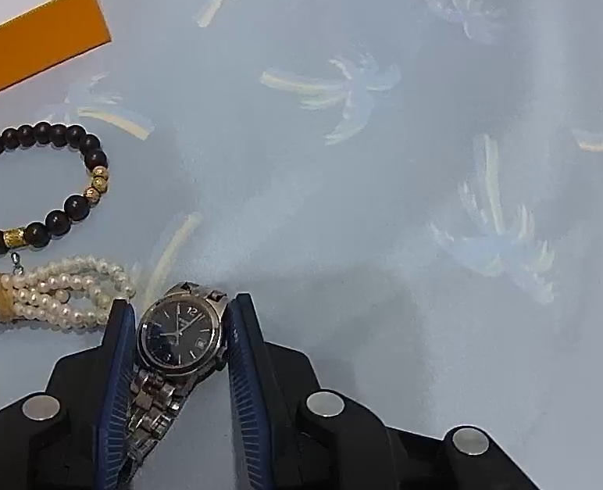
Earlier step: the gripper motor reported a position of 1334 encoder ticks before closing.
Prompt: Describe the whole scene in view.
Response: A black gripper with blue inner pads is closed around a metal wristwatch on a pale blue cloth printed with palm trees. To the left are a dark beaded bracelet with gold-coloured beads and a bundle of pearl-like strands. Part of an orange object shows in the top left corner.

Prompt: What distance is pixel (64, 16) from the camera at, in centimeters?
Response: 17.0 centimetres

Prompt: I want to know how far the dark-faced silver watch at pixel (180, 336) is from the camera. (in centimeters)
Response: 11.9 centimetres

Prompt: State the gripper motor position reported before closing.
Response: 1334 encoder ticks

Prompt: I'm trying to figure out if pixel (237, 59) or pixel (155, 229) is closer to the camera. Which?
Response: pixel (155, 229)

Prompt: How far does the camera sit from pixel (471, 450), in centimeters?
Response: 7.4 centimetres

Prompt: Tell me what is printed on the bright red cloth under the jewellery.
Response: The cloth is pale blue, with palm trees.

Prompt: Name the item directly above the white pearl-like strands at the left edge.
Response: A dark beaded bracelet

